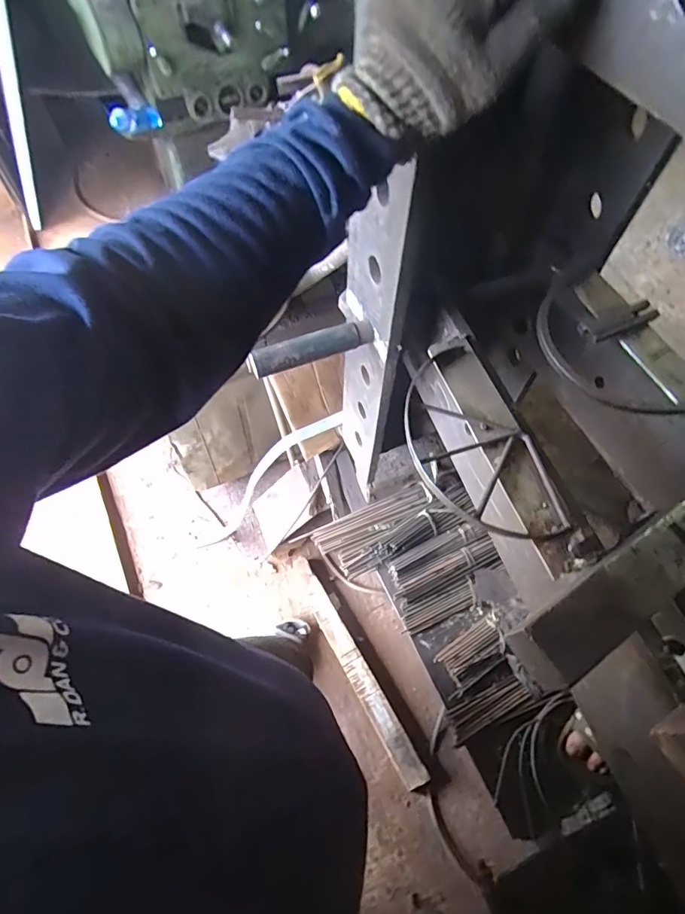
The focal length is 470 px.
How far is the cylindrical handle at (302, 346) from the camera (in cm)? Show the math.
Opposite edges: (249, 366), (372, 329)
Real span ≈ 16.5 cm
Apparent span = √((372 − 249)² + (366 − 329)²) = 128 px
Distance = focal length × real span ÷ apparent span = 470 × 16.5 ÷ 128 = 60.6 cm
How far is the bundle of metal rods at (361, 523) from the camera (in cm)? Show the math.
Opposite edges: (317, 551), (429, 497)
Real span ≈ 27.7 cm
Apparent span = √((429 − 317)² + (551 − 497)²) = 124 px
Distance = focal length × real span ÷ apparent span = 470 × 27.7 ÷ 124 = 105.0 cm
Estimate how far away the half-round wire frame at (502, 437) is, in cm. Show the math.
Opposite edges: (429, 348), (554, 540)
Real span ≈ 23.2 cm
Apparent span = √((554 − 429)² + (540 − 348)²) = 229 px
Distance = focal length × real span ÷ apparent span = 470 × 23.2 ÷ 229 = 47.6 cm
